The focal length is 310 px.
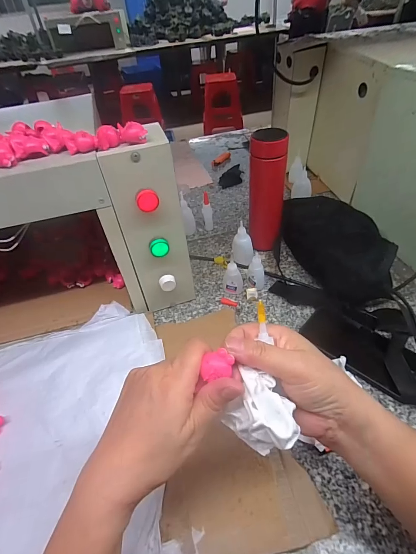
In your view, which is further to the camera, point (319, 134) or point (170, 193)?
point (319, 134)

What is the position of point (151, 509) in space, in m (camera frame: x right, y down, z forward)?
(-0.060, 0.245, 0.322)

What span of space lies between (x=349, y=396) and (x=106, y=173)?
0.336 metres

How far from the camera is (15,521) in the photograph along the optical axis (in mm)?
336

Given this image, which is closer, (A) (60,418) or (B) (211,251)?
(A) (60,418)

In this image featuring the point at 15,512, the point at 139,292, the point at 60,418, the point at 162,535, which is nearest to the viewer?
the point at 162,535

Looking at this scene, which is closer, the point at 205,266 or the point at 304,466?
the point at 304,466

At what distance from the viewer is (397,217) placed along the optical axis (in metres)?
0.558

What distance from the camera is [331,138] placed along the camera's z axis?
2.454 ft

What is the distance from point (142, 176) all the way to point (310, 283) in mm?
355

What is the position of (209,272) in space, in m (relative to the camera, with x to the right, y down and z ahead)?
(0.003, -0.010, 0.607)

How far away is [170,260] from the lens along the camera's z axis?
47.0 cm

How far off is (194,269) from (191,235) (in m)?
0.107

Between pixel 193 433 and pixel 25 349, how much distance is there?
0.407 meters

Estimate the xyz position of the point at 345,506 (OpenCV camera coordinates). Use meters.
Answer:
(0.146, 0.244, 0.325)

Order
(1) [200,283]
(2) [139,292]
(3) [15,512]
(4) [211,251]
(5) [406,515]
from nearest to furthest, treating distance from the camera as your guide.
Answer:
(5) [406,515], (3) [15,512], (2) [139,292], (1) [200,283], (4) [211,251]

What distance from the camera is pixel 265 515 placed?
321mm

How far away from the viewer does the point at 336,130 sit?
0.720 metres

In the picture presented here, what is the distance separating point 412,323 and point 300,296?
0.168m

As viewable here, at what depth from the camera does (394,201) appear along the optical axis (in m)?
0.556

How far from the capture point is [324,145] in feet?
2.548

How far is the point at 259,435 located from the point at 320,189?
2.333 feet

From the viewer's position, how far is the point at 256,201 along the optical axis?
22.74 inches
